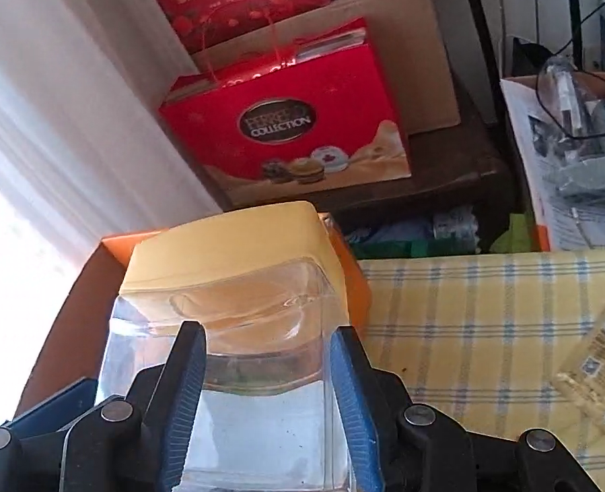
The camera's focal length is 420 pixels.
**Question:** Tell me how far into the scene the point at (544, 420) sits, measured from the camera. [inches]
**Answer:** The camera is 8.5 inches from the point at (544, 420).

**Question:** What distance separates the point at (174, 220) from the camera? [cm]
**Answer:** 54.4 centimeters from the camera.

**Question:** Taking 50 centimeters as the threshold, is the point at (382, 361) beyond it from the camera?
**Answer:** No

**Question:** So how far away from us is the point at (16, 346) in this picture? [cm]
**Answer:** I'd say 41.8 centimeters.

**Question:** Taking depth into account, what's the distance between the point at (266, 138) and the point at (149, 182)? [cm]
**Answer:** The distance is about 19.0 centimeters.

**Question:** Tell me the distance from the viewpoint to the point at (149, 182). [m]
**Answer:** Roughly 0.498 meters from the viewpoint.

